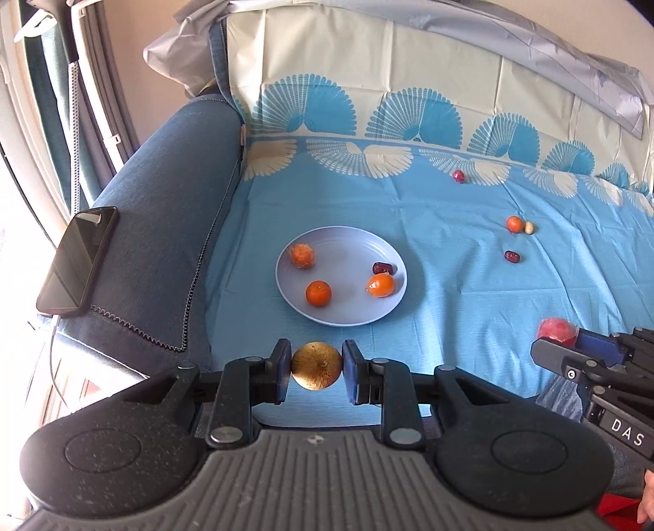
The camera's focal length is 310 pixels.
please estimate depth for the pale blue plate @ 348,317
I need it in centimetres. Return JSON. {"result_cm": 42.4}
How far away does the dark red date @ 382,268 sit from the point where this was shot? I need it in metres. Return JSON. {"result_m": 0.467}
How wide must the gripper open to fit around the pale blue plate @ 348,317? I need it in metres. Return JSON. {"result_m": 0.200}
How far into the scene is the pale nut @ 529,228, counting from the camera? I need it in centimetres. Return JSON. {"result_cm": 54.6}
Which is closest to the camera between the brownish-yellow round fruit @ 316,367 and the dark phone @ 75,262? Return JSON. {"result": "brownish-yellow round fruit"}
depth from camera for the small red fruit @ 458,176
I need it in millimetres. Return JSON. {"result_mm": 650}
